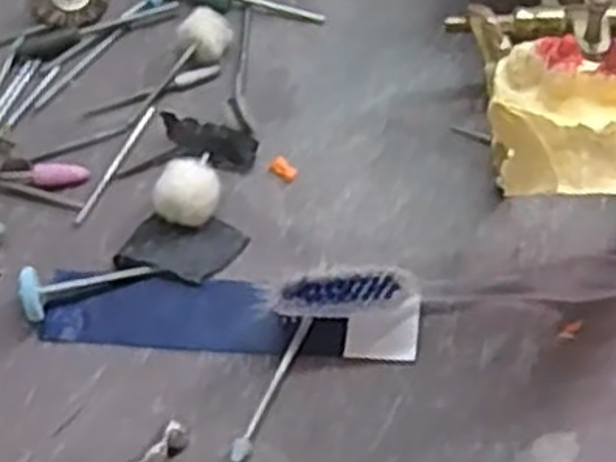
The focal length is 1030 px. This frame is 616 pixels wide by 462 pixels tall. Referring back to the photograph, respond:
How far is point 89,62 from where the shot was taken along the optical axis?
1.105ft

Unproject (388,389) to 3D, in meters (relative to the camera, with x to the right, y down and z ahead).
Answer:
(0.021, 0.041, 0.272)

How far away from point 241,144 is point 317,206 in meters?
0.03

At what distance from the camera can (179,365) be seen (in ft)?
0.93

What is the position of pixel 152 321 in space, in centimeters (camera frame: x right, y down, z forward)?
(-4.2, 2.5, 28.9)

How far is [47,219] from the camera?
1.021 feet

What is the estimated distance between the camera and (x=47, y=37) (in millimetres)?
340

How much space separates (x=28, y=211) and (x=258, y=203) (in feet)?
0.23

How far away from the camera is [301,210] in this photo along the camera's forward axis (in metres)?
0.30

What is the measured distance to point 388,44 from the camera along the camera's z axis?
328mm

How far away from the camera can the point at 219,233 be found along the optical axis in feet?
0.98

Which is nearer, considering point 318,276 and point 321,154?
point 318,276

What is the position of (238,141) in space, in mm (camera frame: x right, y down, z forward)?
(-21, -27, 308)

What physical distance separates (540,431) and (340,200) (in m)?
0.09

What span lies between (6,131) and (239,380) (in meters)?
0.11

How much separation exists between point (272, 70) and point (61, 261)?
0.289 feet

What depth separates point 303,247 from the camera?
296 mm

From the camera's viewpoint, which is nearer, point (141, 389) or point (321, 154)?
point (141, 389)

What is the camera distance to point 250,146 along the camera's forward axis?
30.9 centimetres
